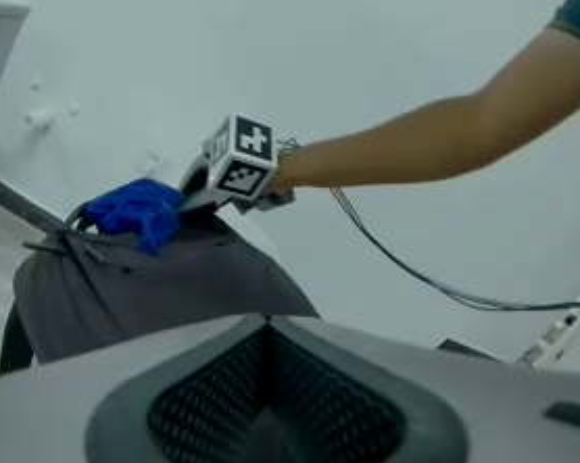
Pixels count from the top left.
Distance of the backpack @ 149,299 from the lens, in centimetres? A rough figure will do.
Roughly 29 cm.
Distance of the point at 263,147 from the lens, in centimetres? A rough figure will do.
Roughly 38 cm.
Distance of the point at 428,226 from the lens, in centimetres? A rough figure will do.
Roughly 115 cm.
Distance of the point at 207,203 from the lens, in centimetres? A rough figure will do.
Roughly 43 cm.
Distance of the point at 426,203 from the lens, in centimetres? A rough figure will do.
Roughly 109 cm.
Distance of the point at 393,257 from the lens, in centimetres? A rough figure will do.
Roughly 117 cm.
